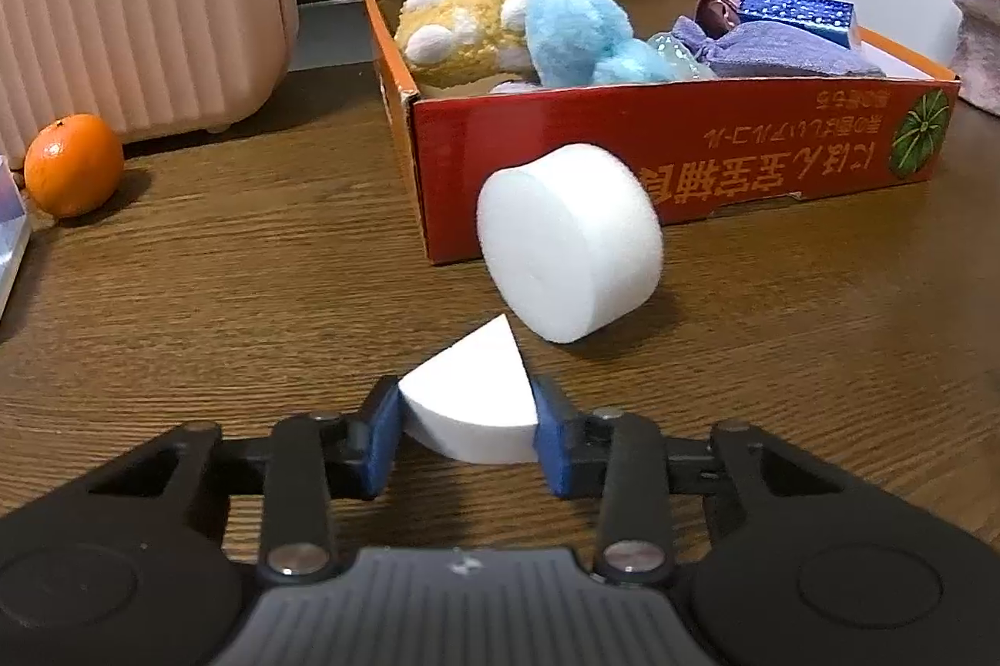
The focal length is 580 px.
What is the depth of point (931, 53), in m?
0.661
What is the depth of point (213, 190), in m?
0.290
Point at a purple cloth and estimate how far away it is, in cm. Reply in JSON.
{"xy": [773, 46], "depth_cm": 25.2}
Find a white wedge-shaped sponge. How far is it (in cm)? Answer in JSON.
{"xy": [472, 403], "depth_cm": 14.2}
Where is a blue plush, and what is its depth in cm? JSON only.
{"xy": [576, 31], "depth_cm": 20.2}
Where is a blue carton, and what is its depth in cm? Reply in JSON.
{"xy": [796, 14], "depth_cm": 27.4}
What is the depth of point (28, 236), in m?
0.253
